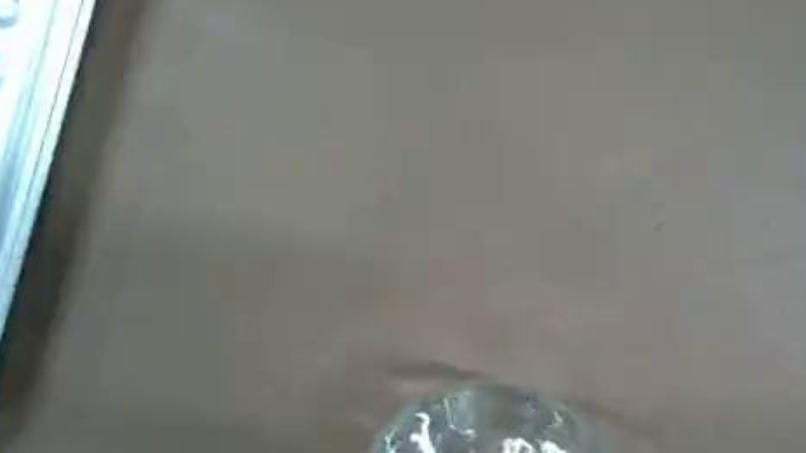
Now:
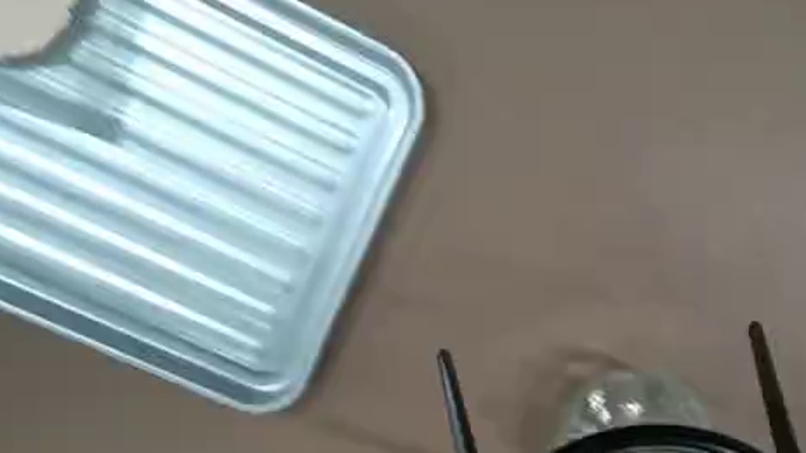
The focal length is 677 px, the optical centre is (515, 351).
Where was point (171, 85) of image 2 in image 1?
out of view
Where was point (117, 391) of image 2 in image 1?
out of view
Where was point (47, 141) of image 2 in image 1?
out of view
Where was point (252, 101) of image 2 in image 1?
out of view
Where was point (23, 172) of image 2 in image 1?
out of view
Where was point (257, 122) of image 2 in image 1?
out of view
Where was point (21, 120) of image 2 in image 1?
out of view
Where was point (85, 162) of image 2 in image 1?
out of view
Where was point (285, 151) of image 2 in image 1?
out of view
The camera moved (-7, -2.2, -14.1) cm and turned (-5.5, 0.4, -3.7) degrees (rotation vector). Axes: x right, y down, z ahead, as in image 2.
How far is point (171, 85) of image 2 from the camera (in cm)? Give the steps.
Same point in image 1: out of view, so can't triangulate
Estimated depth ≈ 32.5 cm
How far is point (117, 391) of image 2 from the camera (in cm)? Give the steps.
Same point in image 1: out of view, so can't triangulate
Estimated depth ≈ 36.3 cm
